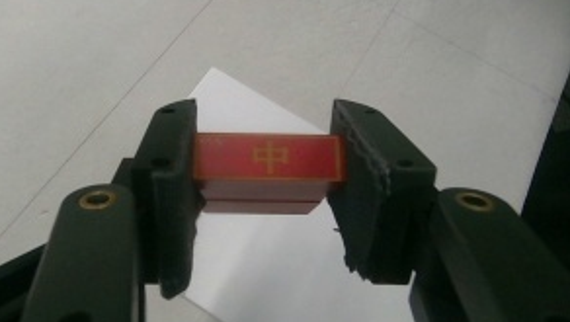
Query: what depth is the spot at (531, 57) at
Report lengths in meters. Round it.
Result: Approximately 0.28 m.
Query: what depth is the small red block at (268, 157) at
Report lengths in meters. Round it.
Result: Approximately 0.10 m.
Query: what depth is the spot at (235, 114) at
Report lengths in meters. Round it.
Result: Approximately 0.22 m.
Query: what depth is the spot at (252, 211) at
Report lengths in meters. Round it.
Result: Approximately 0.12 m.
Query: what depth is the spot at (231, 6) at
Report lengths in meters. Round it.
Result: Approximately 0.25 m.
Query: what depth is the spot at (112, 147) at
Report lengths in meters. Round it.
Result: Approximately 0.20 m.
